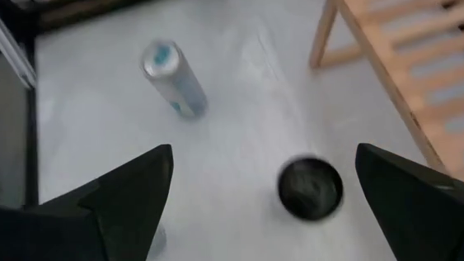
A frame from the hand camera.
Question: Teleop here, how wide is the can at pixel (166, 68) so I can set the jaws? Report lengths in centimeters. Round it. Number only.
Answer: 5

